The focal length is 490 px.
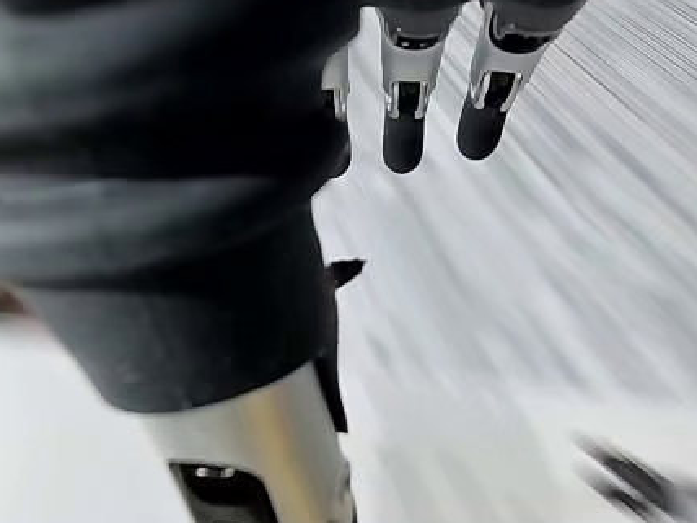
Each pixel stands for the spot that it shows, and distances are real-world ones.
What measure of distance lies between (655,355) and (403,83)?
0.485m

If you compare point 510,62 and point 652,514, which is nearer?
point 510,62

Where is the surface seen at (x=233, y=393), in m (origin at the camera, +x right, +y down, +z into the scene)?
(-0.015, 0.017, 0.066)

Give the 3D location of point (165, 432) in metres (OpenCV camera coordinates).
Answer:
(-0.025, 0.023, 0.068)

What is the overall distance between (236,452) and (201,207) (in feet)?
0.124

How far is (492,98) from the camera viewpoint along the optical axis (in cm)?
15.1

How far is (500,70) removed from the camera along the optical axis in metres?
0.136

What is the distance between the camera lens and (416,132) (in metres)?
0.178

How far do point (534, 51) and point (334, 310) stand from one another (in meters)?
0.091

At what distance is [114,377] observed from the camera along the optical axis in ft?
0.208

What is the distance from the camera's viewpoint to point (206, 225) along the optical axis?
5.4 cm

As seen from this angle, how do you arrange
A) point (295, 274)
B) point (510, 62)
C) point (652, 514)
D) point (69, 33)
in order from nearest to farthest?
point (69, 33)
point (295, 274)
point (510, 62)
point (652, 514)

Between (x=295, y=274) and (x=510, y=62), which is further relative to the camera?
(x=510, y=62)

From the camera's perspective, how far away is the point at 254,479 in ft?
0.251

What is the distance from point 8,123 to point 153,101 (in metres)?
0.013

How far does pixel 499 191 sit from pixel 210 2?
2.272ft

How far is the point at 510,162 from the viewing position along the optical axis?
684 mm

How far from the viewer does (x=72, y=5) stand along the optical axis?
42 millimetres

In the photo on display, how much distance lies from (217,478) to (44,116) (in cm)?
5.5

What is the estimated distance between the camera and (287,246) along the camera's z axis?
0.205ft

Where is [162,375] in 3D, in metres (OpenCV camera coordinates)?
(-0.023, 0.014, 0.062)

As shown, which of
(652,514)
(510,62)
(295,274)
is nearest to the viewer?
(295,274)

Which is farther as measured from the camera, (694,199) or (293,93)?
(694,199)
